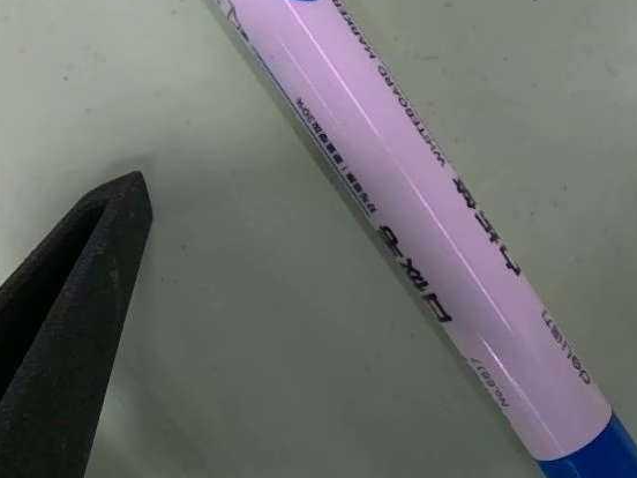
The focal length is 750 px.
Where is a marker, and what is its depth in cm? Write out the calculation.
Location: (388, 170)
Endpoints: (408, 280), (491, 225)
Span in pixels = √((491 − 408)² + (280 − 225)²) = 100 px
Real span ≈ 1.6 cm
Distance = focal length × real span ÷ span in pixels = 750 × 1.6 ÷ 100 = 12.0 cm
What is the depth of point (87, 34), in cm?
12.5
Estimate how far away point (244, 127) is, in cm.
12.8
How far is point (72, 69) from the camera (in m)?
0.125
